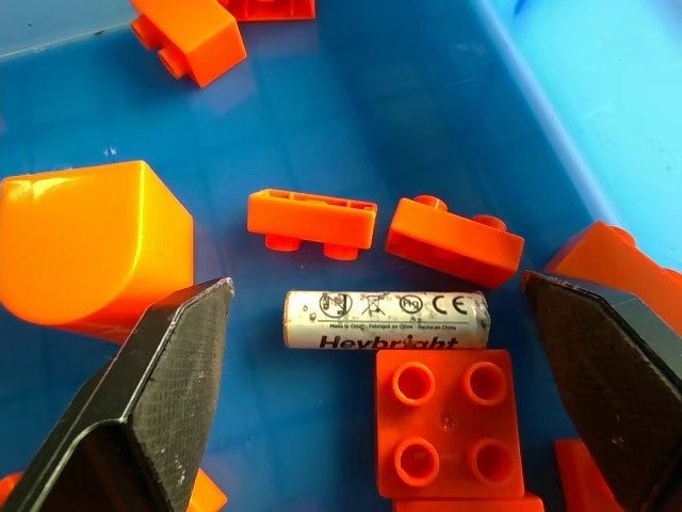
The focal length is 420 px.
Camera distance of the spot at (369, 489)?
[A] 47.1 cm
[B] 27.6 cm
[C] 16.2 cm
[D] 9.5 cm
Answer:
D
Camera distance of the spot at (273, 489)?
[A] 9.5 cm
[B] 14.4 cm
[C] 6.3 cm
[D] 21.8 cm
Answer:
A
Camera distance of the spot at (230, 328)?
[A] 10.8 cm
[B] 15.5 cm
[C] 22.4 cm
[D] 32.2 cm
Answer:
A
